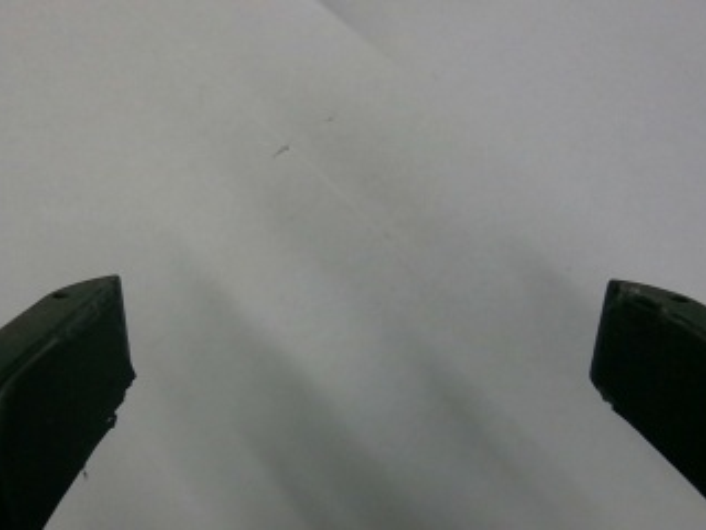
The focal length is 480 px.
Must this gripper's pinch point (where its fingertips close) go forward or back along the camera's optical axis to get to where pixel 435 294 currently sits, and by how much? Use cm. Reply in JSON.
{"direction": "forward", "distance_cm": 2.7}

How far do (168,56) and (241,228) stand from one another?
68mm

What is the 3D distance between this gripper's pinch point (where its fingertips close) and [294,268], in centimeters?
3.3

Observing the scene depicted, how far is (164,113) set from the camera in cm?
15.1

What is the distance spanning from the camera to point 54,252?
136mm

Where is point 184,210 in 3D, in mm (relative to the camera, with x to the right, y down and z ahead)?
(-51, -16, 142)

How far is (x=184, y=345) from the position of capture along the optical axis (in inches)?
5.17

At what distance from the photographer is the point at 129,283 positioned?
0.135 metres

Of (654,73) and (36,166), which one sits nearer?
(36,166)

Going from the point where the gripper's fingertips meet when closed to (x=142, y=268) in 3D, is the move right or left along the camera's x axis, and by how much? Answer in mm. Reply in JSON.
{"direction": "left", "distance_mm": 63}

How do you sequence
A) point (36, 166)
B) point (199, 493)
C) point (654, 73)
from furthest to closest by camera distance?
point (654, 73), point (36, 166), point (199, 493)

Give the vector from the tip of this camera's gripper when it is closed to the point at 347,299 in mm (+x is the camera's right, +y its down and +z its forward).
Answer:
(-3, 3, 25)

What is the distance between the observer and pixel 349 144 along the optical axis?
0.151m

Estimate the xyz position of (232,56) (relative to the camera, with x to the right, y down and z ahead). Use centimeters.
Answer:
(-4.1, -7.0, 15.8)

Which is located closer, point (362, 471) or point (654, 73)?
point (362, 471)

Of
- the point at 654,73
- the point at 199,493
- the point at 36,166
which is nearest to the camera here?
the point at 199,493

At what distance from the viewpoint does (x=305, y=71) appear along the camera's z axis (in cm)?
15.8

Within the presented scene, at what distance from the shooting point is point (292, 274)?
0.455 ft

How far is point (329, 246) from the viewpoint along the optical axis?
0.142 m

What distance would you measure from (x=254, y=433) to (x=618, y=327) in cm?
8.9

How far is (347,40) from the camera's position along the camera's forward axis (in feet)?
0.533

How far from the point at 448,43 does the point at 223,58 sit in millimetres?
76

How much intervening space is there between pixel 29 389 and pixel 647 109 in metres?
0.184

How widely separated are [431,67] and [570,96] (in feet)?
0.152

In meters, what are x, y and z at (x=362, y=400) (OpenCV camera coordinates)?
(0.002, 0.037, 0.131)

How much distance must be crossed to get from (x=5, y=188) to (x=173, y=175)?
52 millimetres
